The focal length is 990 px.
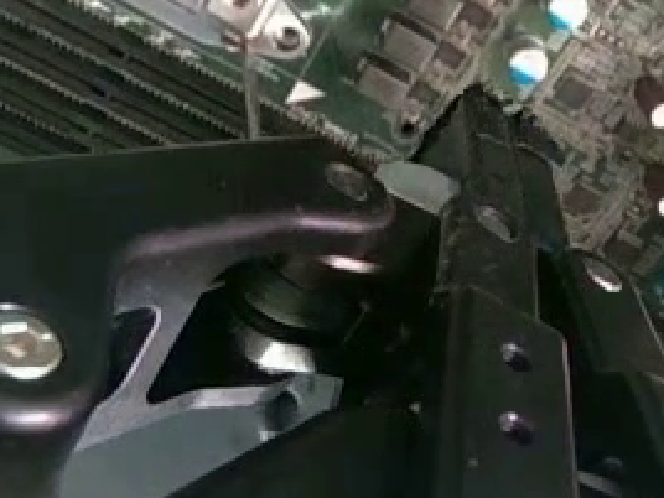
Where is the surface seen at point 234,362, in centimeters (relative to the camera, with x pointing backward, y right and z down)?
(-10.9, -1.0, 1.2)

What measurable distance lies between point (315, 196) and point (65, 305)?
3.5cm

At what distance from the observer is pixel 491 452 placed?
7.7 centimetres

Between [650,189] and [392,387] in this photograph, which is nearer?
[392,387]

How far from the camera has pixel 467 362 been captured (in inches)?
3.40

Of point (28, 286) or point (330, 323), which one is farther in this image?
point (330, 323)

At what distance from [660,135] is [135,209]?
15.1cm

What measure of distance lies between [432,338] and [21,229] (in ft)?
0.126

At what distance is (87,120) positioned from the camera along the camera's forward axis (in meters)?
0.217

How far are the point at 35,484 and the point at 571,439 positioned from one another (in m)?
0.043

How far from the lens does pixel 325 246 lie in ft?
0.343

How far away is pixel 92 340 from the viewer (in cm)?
7.5

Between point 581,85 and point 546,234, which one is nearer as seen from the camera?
point 546,234

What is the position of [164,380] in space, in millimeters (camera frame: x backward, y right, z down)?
(-103, -17, 13)

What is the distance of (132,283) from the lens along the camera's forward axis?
87 millimetres

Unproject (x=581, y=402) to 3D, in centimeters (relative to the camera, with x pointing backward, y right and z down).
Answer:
(-10.2, 2.6, 1.6)

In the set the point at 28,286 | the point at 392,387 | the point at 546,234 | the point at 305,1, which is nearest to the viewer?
the point at 28,286

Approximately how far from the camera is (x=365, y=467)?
81 millimetres

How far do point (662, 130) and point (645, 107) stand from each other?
1.3cm

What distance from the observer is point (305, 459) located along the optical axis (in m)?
0.079

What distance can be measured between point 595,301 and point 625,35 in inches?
4.05

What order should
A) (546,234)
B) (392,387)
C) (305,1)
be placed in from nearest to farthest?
(392,387), (546,234), (305,1)

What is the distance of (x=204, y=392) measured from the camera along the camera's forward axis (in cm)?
10.7
